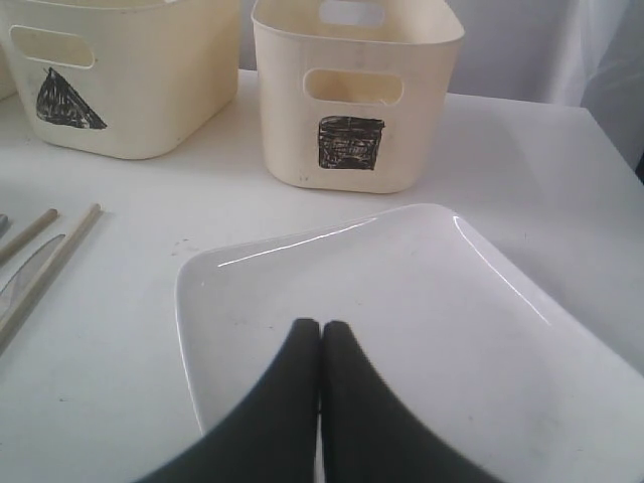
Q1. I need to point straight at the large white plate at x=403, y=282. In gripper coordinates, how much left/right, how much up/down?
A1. right: 65 mm and down: 101 mm

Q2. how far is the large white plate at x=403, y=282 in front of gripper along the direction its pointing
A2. 232 mm

